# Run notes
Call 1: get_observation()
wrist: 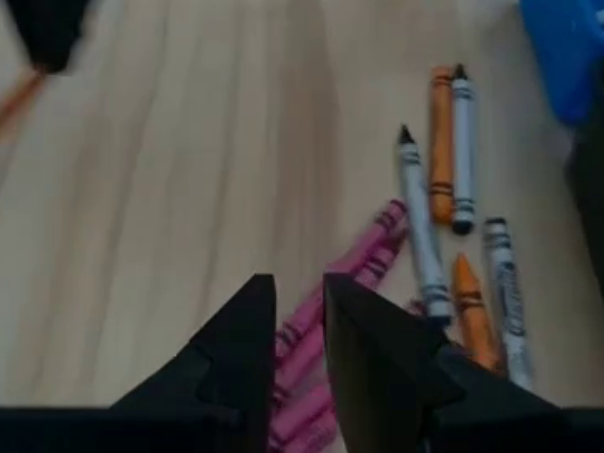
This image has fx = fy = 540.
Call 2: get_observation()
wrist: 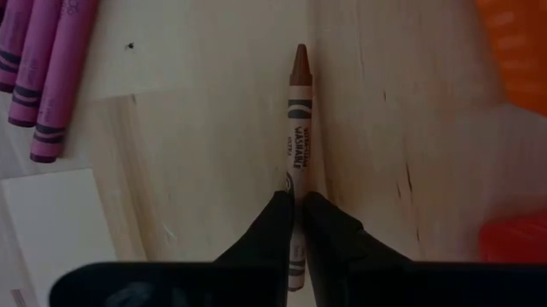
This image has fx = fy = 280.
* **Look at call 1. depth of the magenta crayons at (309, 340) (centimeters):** 19
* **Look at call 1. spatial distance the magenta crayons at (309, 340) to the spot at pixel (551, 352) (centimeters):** 9
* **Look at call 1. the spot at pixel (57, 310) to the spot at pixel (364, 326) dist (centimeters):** 15
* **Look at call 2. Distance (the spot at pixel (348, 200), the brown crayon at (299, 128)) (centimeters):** 4
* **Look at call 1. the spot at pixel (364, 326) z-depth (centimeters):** 8
